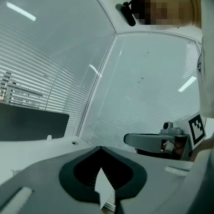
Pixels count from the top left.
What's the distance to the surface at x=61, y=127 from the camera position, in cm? 51.6 cm
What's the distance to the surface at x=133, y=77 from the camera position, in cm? 67.4 cm
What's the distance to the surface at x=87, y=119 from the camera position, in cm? 78.3 cm
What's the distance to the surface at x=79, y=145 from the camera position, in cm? 58.3 cm
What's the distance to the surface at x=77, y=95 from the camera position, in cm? 63.5 cm
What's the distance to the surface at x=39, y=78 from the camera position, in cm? 34.0 cm
